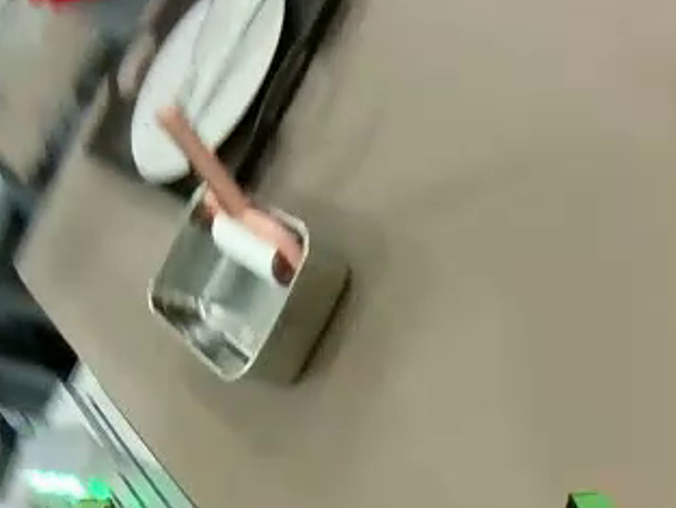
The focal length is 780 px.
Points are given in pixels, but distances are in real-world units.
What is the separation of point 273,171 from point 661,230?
0.38 m

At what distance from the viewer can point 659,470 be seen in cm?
37.1

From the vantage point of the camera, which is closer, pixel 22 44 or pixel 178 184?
pixel 178 184

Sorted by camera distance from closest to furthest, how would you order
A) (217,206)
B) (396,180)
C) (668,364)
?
(668,364) → (396,180) → (217,206)

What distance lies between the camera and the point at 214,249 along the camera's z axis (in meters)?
0.70

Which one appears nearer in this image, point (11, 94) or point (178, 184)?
point (178, 184)

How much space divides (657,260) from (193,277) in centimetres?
41.5

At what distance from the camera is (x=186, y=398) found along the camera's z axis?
0.67 metres

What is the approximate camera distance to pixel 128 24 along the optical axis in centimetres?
170.1

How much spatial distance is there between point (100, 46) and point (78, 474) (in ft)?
4.15

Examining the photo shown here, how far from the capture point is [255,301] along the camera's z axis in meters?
0.66

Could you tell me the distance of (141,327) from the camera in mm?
774

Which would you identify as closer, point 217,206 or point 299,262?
point 299,262

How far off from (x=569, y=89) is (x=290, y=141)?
285mm

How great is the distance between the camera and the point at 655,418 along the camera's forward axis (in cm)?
38.4

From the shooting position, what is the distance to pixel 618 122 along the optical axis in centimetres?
46.7

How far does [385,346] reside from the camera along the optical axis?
1.761 feet

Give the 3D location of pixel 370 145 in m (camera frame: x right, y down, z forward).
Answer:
(0.026, -0.087, 0.626)

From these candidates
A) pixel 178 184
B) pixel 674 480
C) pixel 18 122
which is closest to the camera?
pixel 674 480

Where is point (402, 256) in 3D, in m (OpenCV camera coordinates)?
(0.046, 0.001, 0.555)

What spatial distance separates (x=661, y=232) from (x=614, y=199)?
0.04 meters

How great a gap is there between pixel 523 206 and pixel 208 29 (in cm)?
53.4

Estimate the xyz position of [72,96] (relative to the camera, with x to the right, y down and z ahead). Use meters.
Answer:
(-0.674, -0.406, 1.886)
